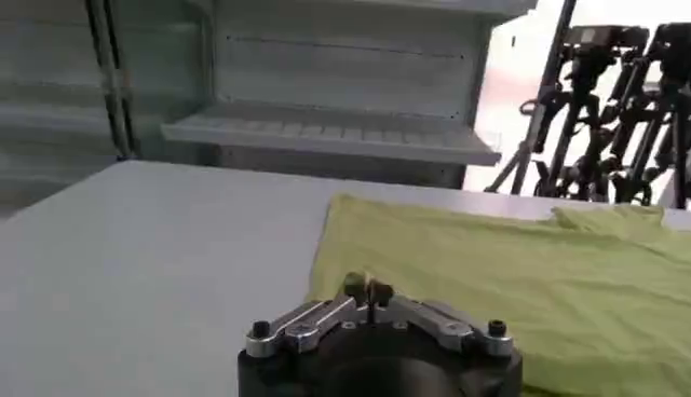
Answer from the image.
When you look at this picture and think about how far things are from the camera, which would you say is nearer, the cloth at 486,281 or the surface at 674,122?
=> cloth at 486,281
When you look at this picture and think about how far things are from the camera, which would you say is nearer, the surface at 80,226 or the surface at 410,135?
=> surface at 80,226
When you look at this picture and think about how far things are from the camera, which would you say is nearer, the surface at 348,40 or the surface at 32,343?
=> surface at 32,343
